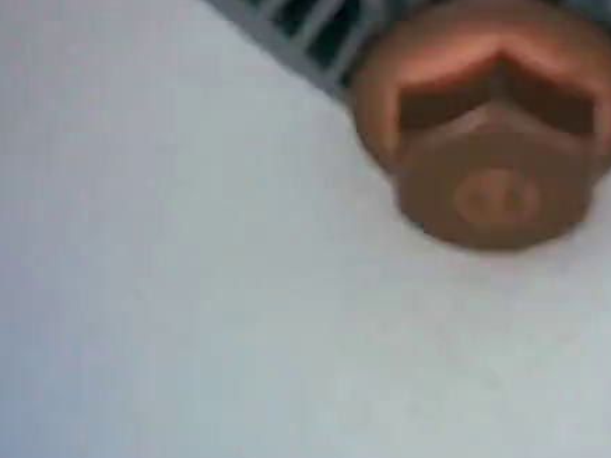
- Estimate the camera's range to the surface at [175, 113]. (in inches) Just the number.
= 4.7
- Are the camera and the surface at [150, 39] separated by more than 9 inches? True or false?
= false
- If you stretched a string from the surface at [4, 49] straight to the surface at [133, 219], how long would it be (inches)? Just the number.
= 1.4
- Tell me if the surface at [14, 151] is nearer to the camera than 2 inches. True or false?
= false
- Could you estimate how far the surface at [133, 219] is from the camera (inches)? Just the number.
= 4.9
- I want to know how far the surface at [357, 164] is from the surface at [14, 151]. (in inches) Just the number.
= 2.5
- I'd like the distance from the camera to the surface at [171, 50]. (in inches) Just the number.
= 4.5
